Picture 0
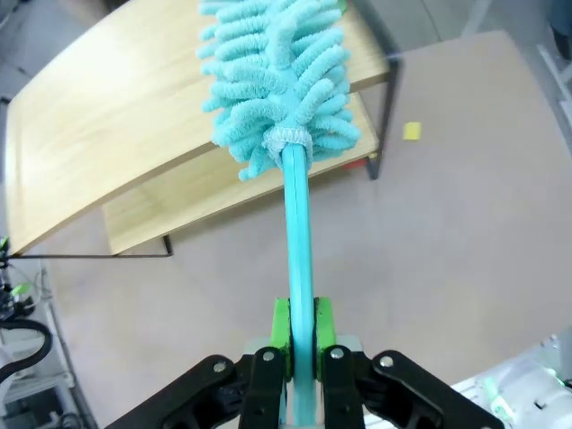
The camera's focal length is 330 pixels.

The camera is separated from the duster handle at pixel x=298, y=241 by five inches.
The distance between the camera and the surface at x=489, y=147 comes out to eighteen inches.
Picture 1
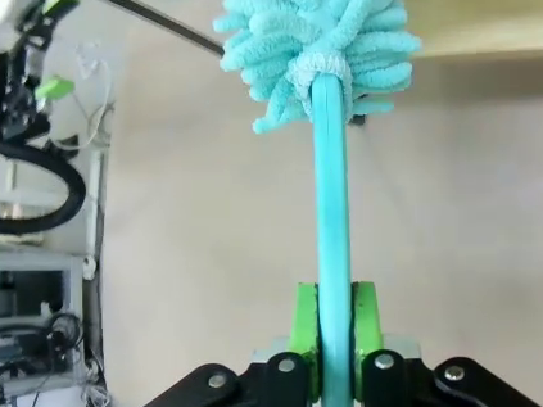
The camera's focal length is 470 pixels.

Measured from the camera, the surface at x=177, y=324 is twenty-five inches away.
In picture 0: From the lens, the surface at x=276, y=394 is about three inches away.
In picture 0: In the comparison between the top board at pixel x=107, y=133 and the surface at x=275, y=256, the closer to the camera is the top board at pixel x=107, y=133.
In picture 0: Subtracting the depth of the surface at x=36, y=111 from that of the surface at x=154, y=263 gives thirteen inches.
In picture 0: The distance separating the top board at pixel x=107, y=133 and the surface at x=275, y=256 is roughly fourteen inches.
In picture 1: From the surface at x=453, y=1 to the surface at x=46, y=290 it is ninety inches.
